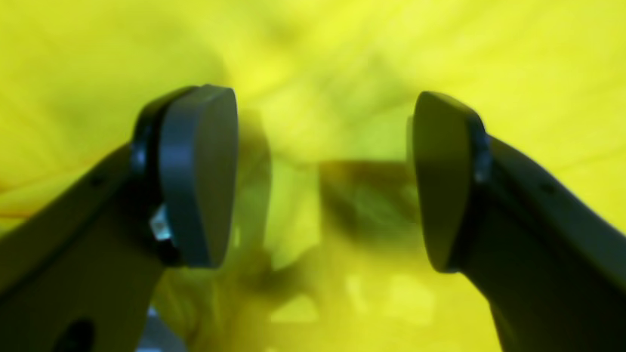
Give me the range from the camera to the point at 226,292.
Approx. 14.9 centimetres.
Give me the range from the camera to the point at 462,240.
Approx. 8.8 centimetres.
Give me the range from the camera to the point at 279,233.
Approx. 14.5 centimetres.
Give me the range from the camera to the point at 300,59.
Approx. 13.4 centimetres.
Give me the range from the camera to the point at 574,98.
Approx. 13.5 centimetres.
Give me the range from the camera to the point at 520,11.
Approx. 13.2 centimetres.
